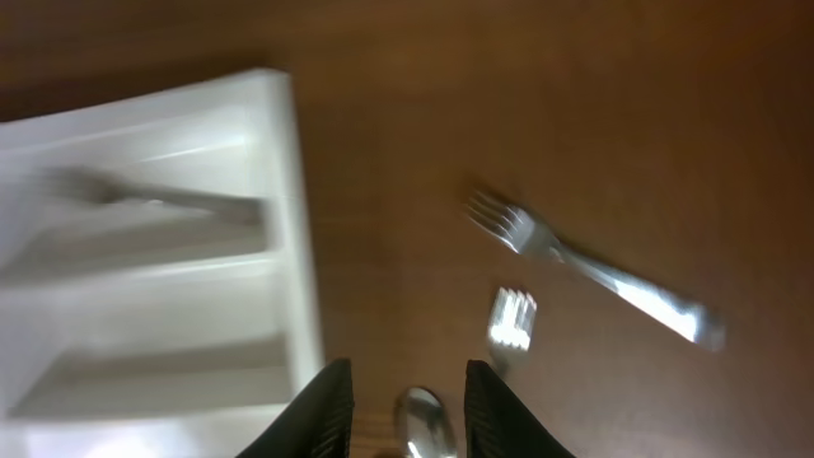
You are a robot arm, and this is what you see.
left/right shift for the thin metal utensil @ (513, 309): 0.076 m to the right
sensor-to-thin metal utensil @ (513, 309) distance: 0.291 m
